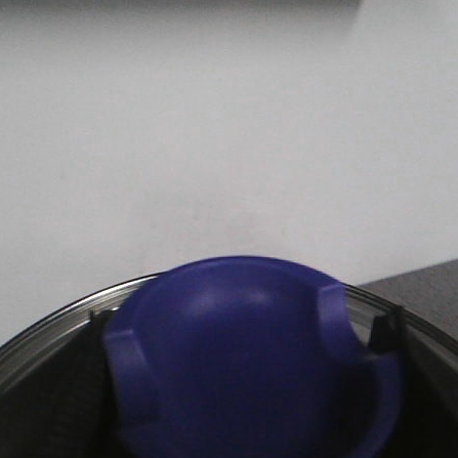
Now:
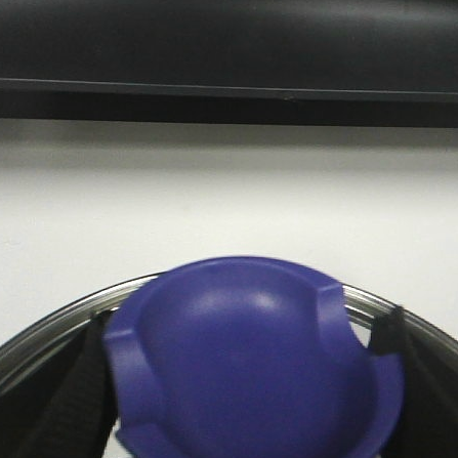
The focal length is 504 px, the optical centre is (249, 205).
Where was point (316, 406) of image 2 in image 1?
moved
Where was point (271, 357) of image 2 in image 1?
moved
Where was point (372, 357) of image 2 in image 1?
on the gripper
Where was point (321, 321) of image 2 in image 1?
moved
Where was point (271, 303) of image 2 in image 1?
moved
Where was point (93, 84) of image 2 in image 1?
out of view
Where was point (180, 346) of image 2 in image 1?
moved
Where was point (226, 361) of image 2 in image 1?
moved
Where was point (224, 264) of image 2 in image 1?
moved
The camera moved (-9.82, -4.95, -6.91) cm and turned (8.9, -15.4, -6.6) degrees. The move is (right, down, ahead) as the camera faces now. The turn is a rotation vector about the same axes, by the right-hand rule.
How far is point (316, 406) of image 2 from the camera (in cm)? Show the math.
Match in image 1: it moved, so can't triangulate
Estimated depth ~ 10.2 cm
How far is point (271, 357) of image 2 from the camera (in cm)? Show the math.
Match in image 1: it moved, so can't triangulate
Estimated depth ~ 11.3 cm
